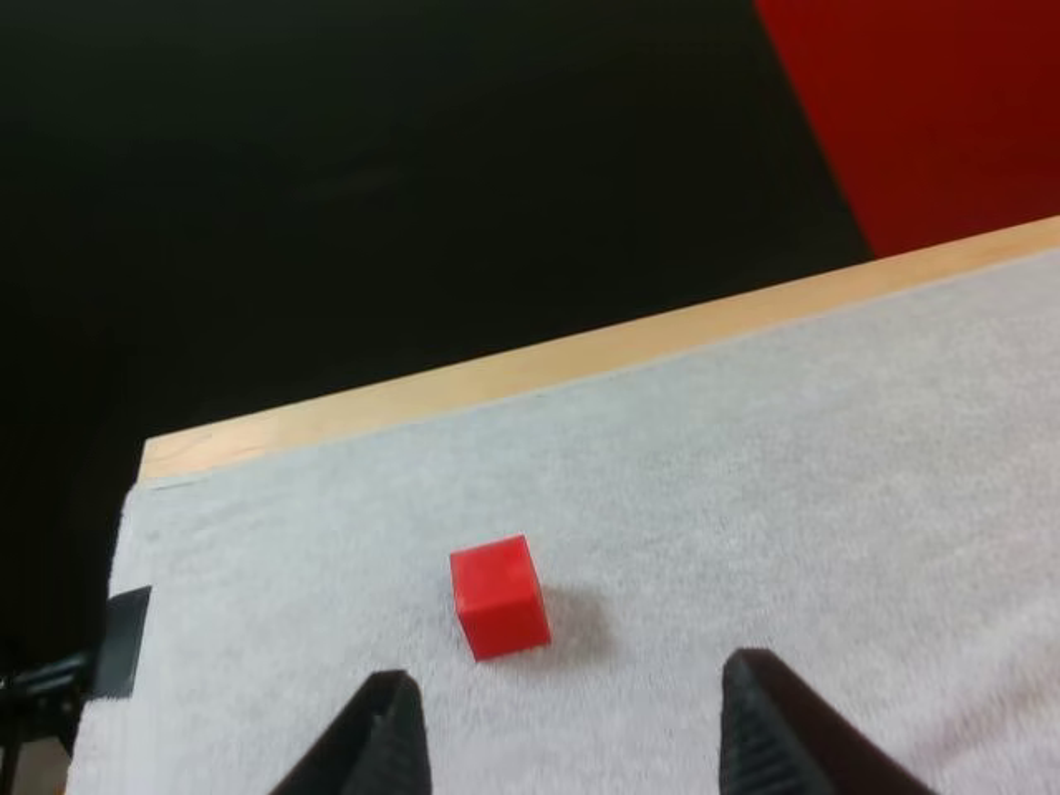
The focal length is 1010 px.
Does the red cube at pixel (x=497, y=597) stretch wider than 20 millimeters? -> yes
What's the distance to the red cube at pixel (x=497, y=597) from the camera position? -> It's about 0.460 meters away.
